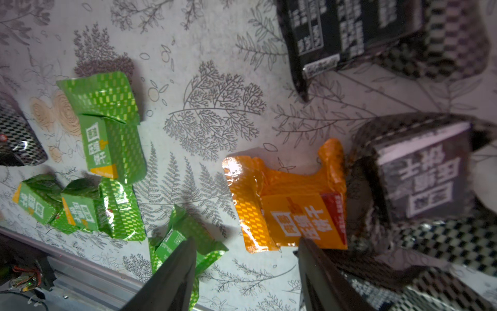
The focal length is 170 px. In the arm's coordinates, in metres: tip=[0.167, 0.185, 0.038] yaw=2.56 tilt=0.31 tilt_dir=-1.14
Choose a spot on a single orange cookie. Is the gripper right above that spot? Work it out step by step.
Single orange cookie: pixel (290, 205)
Spot straight below the gripper: (254, 226)
Offset right in the picture ≈ 0.021 m
Offset up in the picture ≈ 0.025 m
Picture right, in the arm's axes = (cos(yaw), sin(yaw)) = (cos(2.56), sin(2.56)) = (-0.836, 0.549)
Picture up, in the arm's axes = (-sin(yaw), cos(yaw)) = (-0.549, -0.836)
Move = offset right · picture right + offset up · picture up = 0.021 · (-0.836, 0.549) + 0.025 · (-0.549, -0.836) = (-0.031, -0.009) m
Goal = tip + move = (0.167, 0.185) + (-0.031, -0.009) = (0.136, 0.176) m
Length of the move = √((-0.031)² + (-0.009)²) = 0.032 m
Lined up (within 0.02 m)? 0.032 ≥ 0.02, so no
